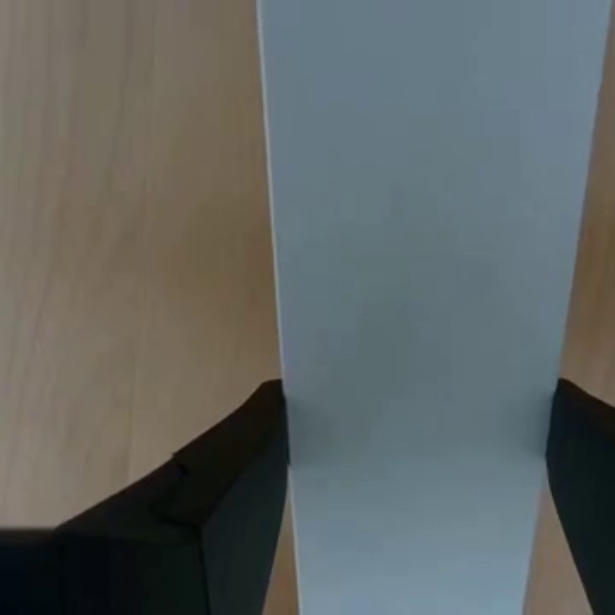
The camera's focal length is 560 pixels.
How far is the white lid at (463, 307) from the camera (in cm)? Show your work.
Real span ≈ 4.7 cm
Opposite edges: (279, 307), (568, 307)
Span in the image = 568 − 279 = 289 px
Depth = focal length × real span / span in the image = 560 × 4.7 / 289 = 9.1 cm
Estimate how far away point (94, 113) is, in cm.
12.7
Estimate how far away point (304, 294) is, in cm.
8.9
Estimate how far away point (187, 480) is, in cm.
6.6
